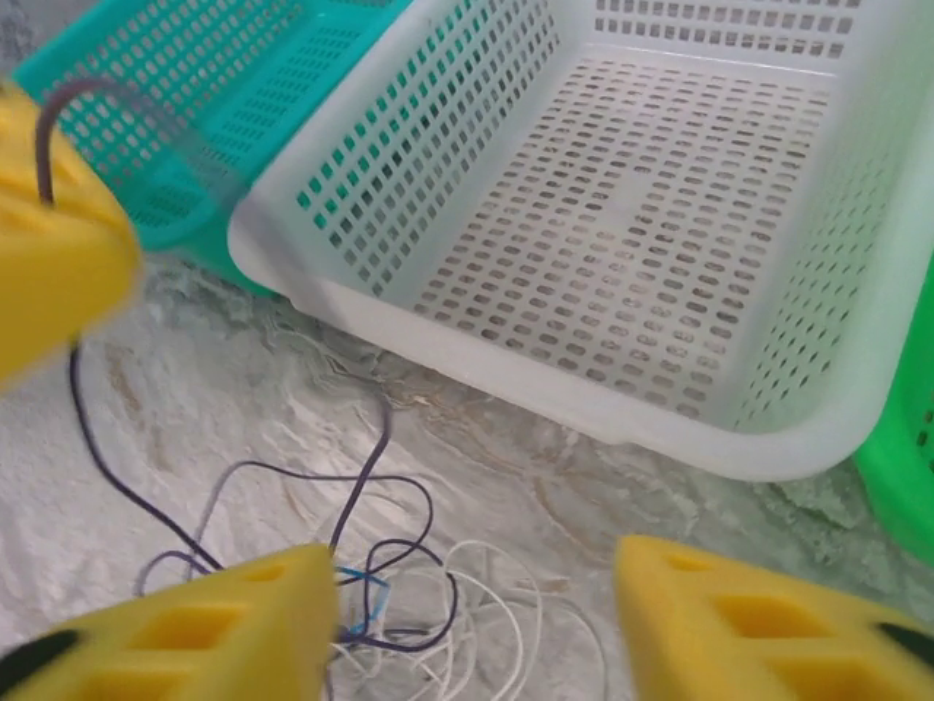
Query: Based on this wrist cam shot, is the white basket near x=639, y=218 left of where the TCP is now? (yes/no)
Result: No
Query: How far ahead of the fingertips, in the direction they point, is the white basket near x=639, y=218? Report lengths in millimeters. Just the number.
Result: 269
